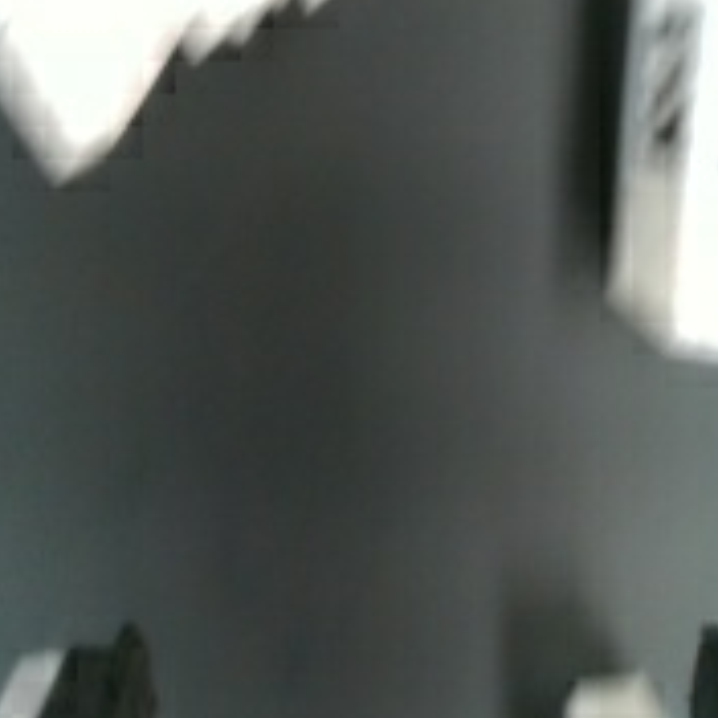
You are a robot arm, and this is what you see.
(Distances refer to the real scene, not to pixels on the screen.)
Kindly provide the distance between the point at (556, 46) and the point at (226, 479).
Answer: 108 millimeters
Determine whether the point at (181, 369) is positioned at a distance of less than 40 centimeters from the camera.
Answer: yep
